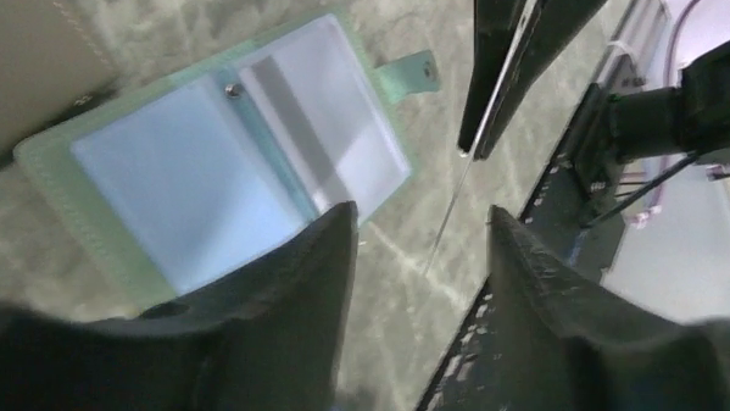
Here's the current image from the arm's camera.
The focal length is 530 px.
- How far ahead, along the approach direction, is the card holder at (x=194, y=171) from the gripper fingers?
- 38 mm.
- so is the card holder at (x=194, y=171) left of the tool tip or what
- Yes.
